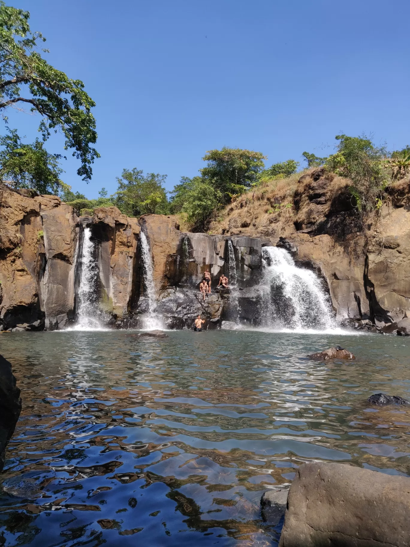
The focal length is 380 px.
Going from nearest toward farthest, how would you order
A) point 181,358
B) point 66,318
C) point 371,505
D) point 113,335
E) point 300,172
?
point 371,505 → point 181,358 → point 113,335 → point 66,318 → point 300,172

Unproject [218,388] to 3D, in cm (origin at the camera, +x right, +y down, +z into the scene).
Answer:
(23, 202, 674)

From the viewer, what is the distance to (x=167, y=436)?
4418 millimetres

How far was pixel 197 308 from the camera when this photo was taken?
21.3 m

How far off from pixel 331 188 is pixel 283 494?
27.9m

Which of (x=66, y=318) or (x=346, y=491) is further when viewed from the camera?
(x=66, y=318)

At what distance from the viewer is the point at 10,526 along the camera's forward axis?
271cm

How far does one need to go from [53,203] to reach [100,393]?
56.5ft

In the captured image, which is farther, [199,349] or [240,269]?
[240,269]

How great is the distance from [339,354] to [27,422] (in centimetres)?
791

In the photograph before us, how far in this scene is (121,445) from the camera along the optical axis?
4184 millimetres

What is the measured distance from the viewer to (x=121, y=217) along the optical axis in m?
22.6

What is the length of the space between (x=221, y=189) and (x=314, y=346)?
2791 centimetres

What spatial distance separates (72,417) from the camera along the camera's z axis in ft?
16.6

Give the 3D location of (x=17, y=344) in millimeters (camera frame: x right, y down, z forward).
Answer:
(-6438, 2428, 13172)

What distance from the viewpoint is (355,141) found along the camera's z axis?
24.7 m

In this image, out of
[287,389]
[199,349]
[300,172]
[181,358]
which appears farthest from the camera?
[300,172]

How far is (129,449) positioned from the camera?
4.09 metres

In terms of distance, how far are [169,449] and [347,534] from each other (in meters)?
2.21

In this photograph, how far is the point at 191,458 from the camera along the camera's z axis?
12.7 ft

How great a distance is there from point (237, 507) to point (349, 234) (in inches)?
946

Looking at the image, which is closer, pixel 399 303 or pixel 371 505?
pixel 371 505

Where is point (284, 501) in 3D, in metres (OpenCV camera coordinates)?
(0.62, 1.78, 2.99)
